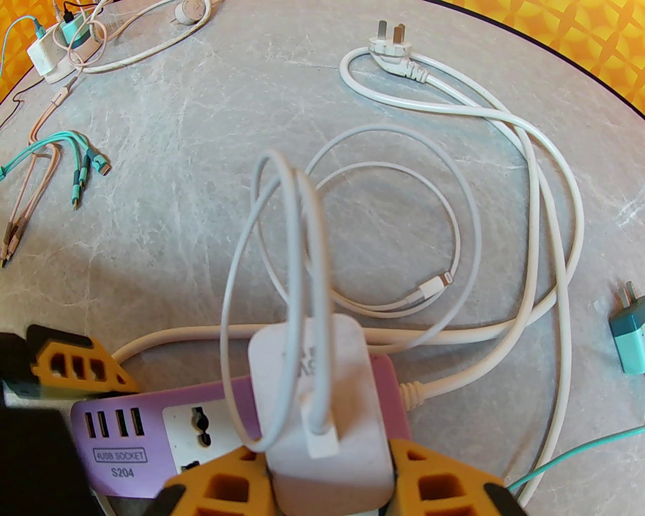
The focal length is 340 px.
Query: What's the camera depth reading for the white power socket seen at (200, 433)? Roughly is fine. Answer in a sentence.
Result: The white power socket seen at (200, 433) sits about 5 inches away.
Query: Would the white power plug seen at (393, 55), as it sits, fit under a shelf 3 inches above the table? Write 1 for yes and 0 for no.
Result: 1
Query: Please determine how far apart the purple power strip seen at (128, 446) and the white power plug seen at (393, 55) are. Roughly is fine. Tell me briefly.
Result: Looks like 12 inches.
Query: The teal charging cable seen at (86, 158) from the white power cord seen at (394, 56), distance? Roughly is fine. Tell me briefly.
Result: Just about 10 inches.
